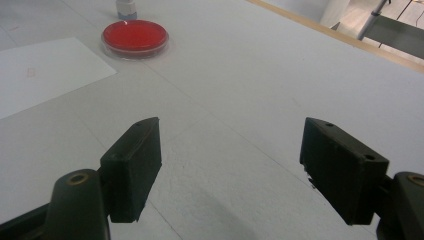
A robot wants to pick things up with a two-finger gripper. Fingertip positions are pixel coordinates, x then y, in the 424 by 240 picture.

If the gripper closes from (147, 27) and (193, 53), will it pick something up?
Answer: No

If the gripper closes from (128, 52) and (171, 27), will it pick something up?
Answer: No

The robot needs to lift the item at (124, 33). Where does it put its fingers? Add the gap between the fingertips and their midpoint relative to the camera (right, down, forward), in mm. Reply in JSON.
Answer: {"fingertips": [[97, 43], [172, 41]], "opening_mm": 90, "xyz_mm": [-94, -97, 273]}

